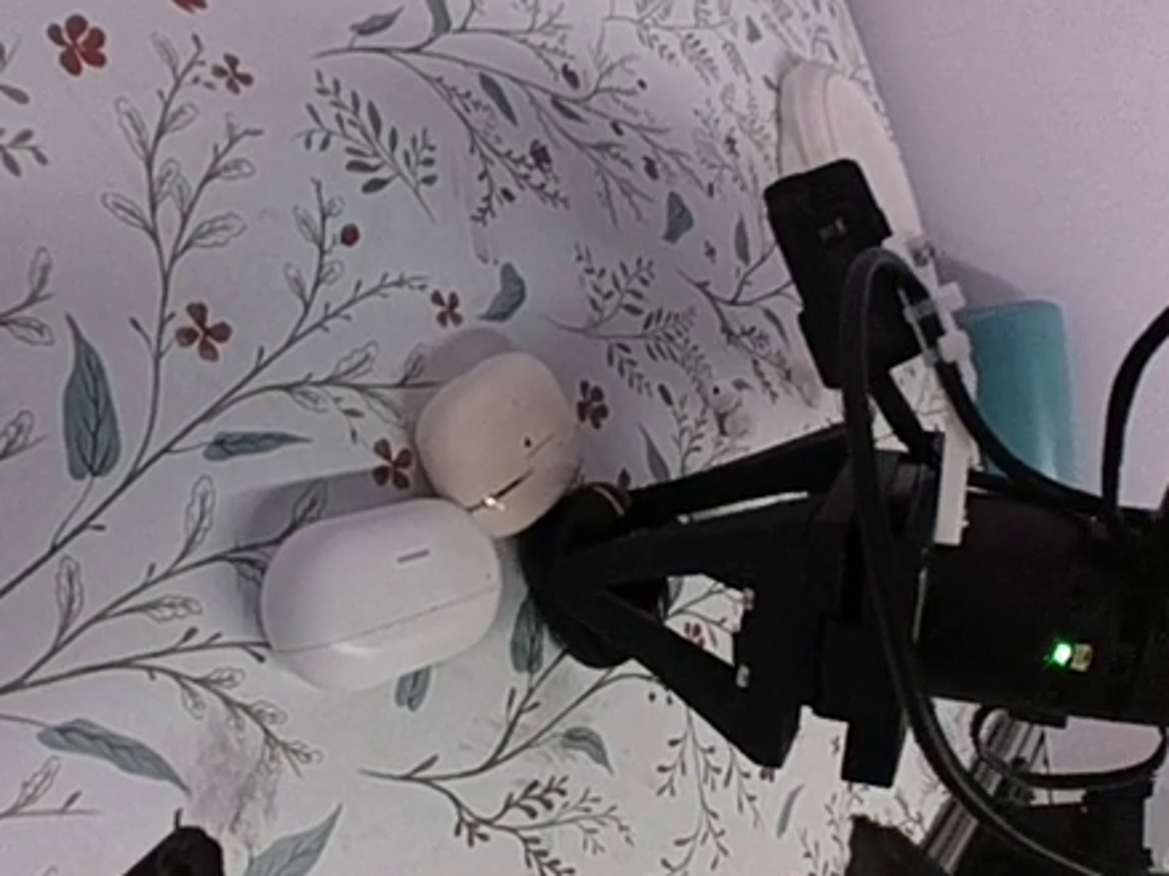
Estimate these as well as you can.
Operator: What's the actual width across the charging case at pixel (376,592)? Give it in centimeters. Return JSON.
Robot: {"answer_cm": 3.8}
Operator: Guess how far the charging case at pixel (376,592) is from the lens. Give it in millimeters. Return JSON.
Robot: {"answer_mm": 195}
